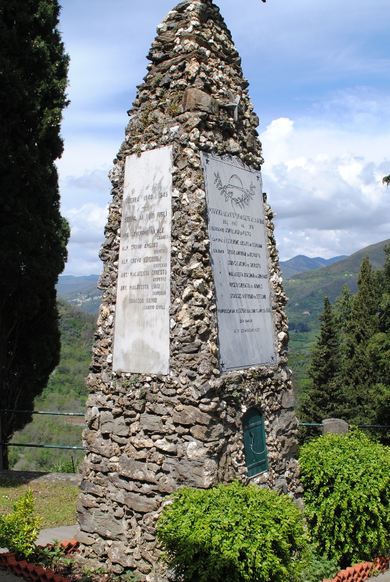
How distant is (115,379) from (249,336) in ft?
4.75

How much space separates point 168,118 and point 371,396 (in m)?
20.5

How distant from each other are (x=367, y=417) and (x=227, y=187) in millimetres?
27726

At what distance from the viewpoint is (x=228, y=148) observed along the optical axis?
217 inches

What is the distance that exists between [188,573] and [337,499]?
7.17ft

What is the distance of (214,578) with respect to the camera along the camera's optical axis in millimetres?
3402

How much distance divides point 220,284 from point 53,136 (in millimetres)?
7874

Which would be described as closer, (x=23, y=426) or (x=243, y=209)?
(x=243, y=209)

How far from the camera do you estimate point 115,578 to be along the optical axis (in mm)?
4916

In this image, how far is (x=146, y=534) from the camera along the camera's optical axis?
15.9ft

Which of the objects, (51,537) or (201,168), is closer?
(201,168)

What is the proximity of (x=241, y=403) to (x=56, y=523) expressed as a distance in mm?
3778

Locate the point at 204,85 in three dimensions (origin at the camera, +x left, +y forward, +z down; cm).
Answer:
(-10, 532, -208)

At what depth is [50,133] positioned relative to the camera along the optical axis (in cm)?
1131

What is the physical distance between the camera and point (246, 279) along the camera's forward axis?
5.48m

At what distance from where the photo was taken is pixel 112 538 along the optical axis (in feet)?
16.7

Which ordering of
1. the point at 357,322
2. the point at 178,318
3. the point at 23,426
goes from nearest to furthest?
the point at 178,318 < the point at 23,426 < the point at 357,322

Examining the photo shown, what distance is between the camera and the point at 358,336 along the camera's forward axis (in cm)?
3414

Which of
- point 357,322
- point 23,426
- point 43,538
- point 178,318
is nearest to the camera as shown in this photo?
point 178,318

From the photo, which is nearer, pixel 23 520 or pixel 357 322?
pixel 23 520

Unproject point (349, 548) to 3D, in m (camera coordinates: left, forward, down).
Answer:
(-1.57, 5.14, 2.62)

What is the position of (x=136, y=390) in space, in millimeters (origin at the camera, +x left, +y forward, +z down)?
(568, 5120, 979)

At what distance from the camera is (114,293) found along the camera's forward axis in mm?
5606
